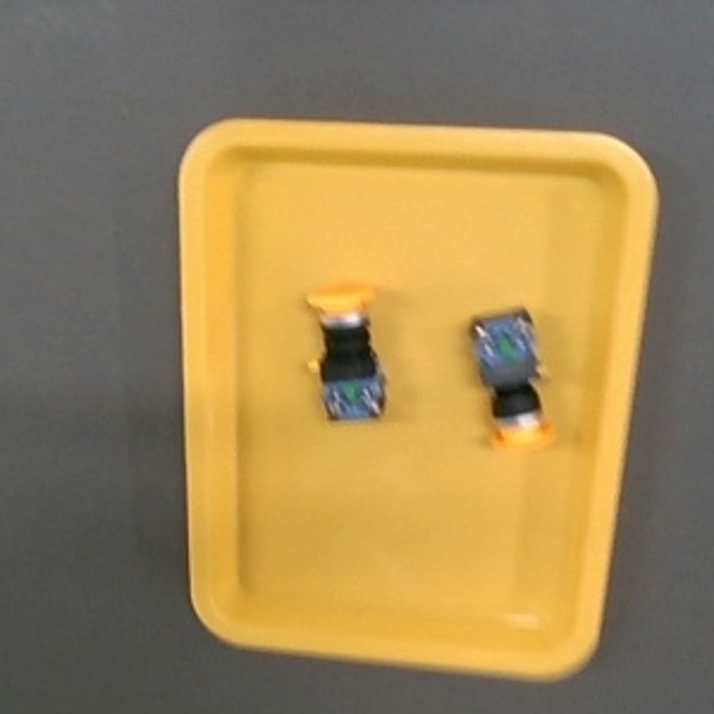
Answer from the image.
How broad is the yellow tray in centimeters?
26.5 cm
